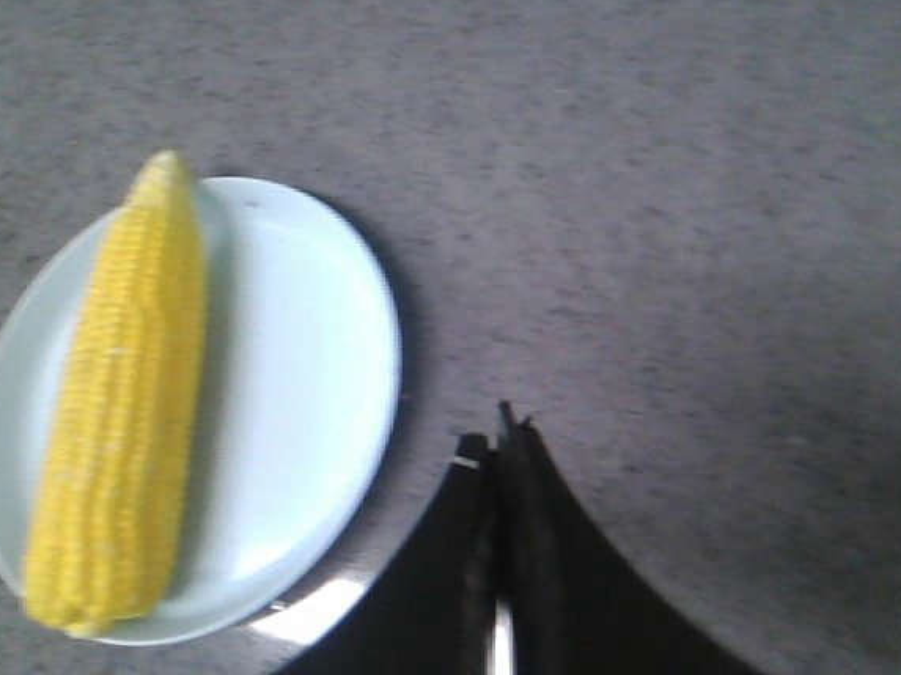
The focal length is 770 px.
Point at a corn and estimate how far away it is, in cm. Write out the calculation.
Location: (106, 521)
Edges: (87, 634), (172, 152)
Size in the image = √((172 − 87)² + (634 − 152)²) = 489 px
Real size ≈ 18.4 cm
Depth = focal length × real size / size in the image = 770 × 18.4 / 489 = 29.0 cm
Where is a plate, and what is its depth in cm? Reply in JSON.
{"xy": [297, 403], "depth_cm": 31.5}
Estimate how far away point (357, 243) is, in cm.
31.2
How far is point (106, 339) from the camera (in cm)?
28.7
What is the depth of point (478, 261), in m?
0.320
